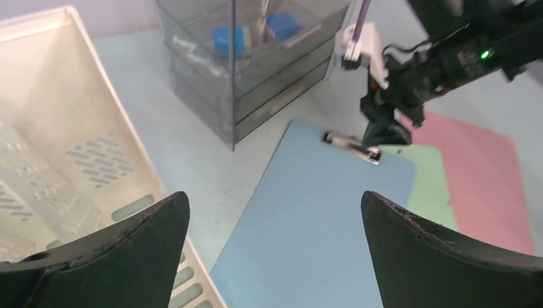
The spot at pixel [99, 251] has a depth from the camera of 8 centimeters.
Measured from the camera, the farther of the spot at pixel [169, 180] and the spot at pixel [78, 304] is the spot at pixel [169, 180].
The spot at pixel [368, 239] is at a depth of 13 centimeters.
